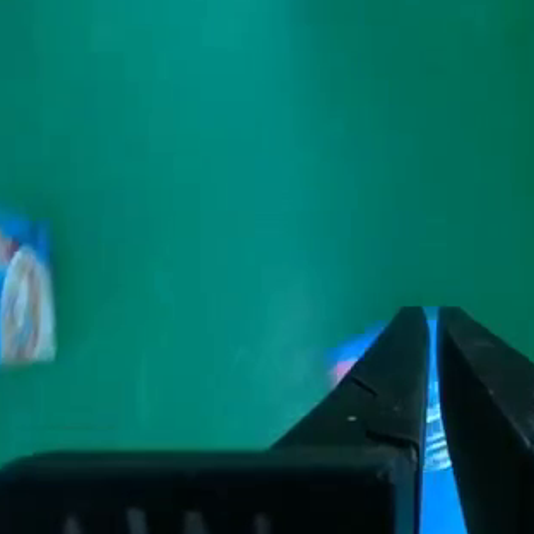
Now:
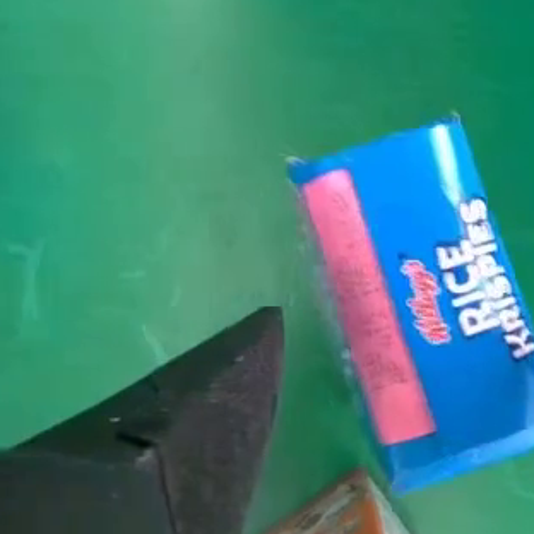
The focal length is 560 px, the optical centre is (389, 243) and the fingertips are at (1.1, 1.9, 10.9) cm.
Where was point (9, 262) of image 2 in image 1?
[127, 367]
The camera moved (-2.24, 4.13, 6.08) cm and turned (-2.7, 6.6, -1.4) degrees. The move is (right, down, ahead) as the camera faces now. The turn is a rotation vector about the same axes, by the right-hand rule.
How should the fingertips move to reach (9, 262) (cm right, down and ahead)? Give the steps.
In image 1: (127, 367)
Lens distortion: small
Without the rotation = (127, 367) rotated by (2.7, -6.6, 1.4) degrees = (44, 339)
Parallax in y = 339 - 262 = 77 px
Pixels from centre = 339 - 243 = 96 px
Depth = (focal length * move down - pixels from centre * move ahead) / parallax = (560 * 4.13 - 96 * 6.08) / 77 = (2312.8 - 583.68) / 77 = 1729.12 / 77 = 22.5 cm
Right of the camera: about -15.5 cm
Down from the camera: about 0.8 cm
Offset = (right, down, depth) - fingertips = (-15.5, 0.8, 22.5) - (1.1, 1.9, 10.9) = (-16.6, -1.1, 11.6) cm
If I closed now, would that point be between the fingertips? no
